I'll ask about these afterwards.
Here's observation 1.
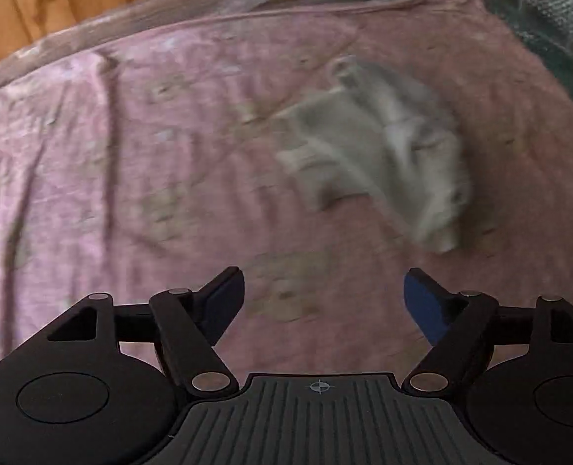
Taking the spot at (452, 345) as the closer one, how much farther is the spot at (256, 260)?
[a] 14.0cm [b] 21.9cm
[b] 21.9cm
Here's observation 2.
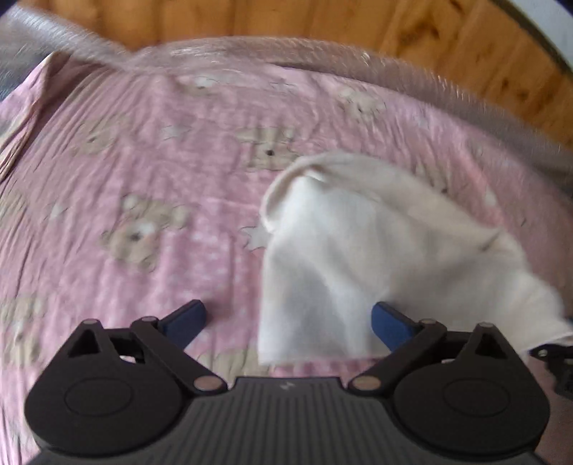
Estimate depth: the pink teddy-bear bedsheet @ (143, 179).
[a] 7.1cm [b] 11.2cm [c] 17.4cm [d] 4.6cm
[c] 17.4cm
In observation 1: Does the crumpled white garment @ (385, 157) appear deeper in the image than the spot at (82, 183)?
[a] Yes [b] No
[b] No
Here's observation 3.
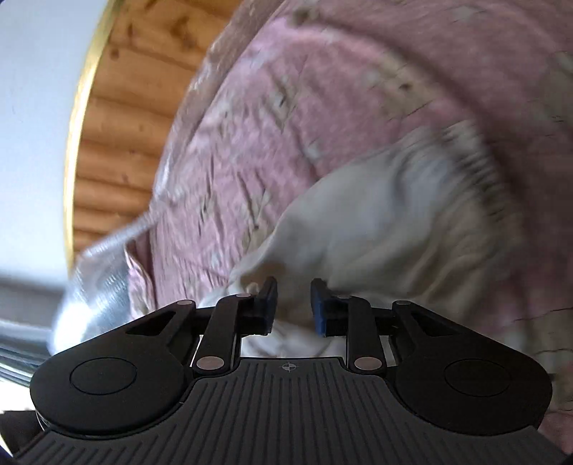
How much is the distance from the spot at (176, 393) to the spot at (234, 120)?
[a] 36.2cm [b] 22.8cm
[a] 36.2cm
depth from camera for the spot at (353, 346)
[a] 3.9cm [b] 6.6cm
[b] 6.6cm
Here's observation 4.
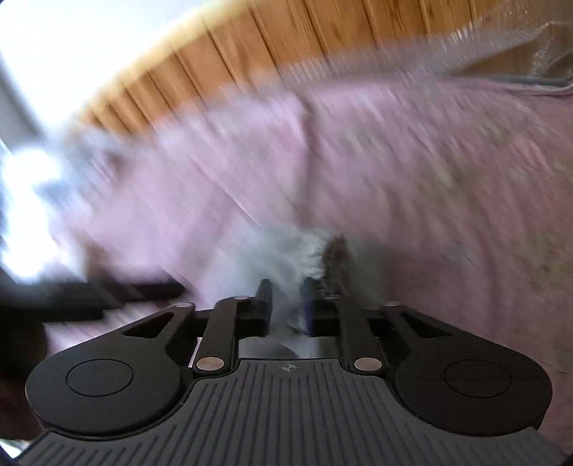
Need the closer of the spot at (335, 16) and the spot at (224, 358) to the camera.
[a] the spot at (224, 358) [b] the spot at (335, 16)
[a] the spot at (224, 358)
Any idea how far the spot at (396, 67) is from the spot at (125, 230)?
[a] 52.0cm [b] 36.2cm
[a] 52.0cm
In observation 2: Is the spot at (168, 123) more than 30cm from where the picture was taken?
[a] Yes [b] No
[b] No
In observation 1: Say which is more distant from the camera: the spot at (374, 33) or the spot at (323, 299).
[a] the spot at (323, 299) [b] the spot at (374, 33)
[b] the spot at (374, 33)
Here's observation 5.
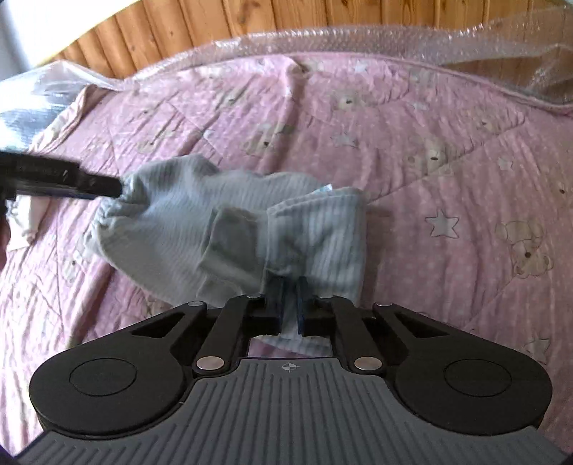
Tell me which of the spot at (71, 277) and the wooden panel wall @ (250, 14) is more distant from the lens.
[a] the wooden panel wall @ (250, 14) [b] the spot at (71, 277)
[a] the wooden panel wall @ (250, 14)
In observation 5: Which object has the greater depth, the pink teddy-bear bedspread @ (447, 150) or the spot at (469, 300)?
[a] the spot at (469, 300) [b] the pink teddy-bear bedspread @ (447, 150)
[b] the pink teddy-bear bedspread @ (447, 150)
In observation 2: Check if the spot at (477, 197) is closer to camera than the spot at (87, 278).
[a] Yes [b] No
[b] No
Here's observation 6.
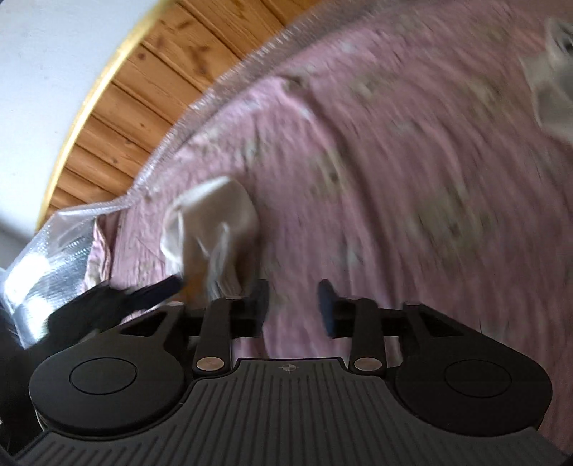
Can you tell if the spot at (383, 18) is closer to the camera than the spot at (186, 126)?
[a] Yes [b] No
[a] Yes
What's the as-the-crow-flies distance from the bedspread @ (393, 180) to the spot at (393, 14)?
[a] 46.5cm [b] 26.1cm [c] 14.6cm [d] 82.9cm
[b] 26.1cm
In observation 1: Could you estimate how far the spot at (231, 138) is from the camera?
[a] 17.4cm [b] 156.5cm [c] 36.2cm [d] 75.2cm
[c] 36.2cm
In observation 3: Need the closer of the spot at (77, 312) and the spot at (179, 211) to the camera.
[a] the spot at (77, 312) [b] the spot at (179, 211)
[b] the spot at (179, 211)
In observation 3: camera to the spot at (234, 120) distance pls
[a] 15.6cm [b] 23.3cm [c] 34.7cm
[c] 34.7cm
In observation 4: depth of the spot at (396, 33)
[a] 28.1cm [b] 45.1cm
[a] 28.1cm
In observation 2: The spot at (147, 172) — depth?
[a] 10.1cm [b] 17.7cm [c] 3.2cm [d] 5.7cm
[b] 17.7cm
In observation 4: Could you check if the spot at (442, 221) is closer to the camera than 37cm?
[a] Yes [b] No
[a] Yes
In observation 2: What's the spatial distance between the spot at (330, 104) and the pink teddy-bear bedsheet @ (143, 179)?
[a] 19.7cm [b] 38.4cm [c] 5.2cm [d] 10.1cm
[a] 19.7cm
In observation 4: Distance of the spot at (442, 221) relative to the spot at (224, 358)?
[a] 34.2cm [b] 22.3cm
[b] 22.3cm
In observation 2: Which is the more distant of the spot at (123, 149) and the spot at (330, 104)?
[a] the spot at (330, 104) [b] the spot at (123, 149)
[a] the spot at (330, 104)
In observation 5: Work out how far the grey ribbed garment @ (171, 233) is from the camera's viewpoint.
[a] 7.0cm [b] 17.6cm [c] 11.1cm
[b] 17.6cm
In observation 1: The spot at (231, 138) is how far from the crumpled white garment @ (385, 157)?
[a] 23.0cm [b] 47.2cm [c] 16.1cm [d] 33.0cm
[c] 16.1cm
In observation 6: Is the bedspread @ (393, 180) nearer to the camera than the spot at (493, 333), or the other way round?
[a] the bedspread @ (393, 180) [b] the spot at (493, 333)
[b] the spot at (493, 333)
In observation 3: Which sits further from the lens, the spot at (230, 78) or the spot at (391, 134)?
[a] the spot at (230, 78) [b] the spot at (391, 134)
[a] the spot at (230, 78)
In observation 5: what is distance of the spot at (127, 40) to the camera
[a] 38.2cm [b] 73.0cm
[a] 38.2cm
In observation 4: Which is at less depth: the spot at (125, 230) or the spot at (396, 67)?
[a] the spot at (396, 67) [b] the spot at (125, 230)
[a] the spot at (396, 67)
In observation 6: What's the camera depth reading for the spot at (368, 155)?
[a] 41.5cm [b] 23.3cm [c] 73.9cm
[b] 23.3cm
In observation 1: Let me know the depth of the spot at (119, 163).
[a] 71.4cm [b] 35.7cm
[b] 35.7cm
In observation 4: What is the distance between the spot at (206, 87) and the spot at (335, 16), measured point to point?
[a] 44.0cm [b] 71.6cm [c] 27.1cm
[c] 27.1cm
